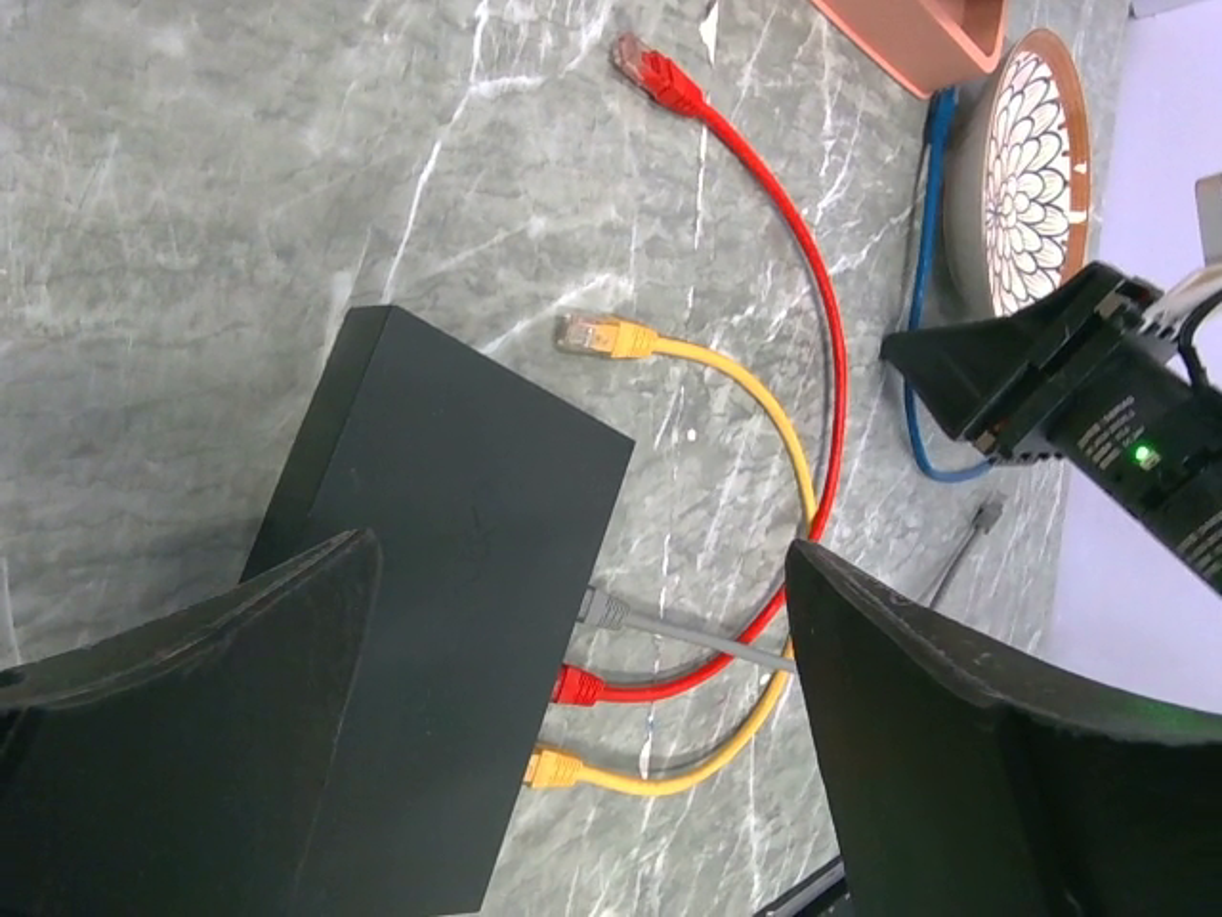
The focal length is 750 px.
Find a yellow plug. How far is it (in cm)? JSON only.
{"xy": [608, 335], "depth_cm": 26.1}
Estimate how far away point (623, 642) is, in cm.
30.1
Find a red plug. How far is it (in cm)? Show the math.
Location: (638, 62)
Opposite edges: (617, 42), (699, 109)
Apparent size = √((699 - 617)² + (109 - 42)²) = 106 px
Actual size ≈ 4.0 cm
Depth = focal length · actual size / apparent size = 750 · 4.0 / 106 = 28.3 cm
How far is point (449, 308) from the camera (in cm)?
22.9
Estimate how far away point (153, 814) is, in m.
0.08
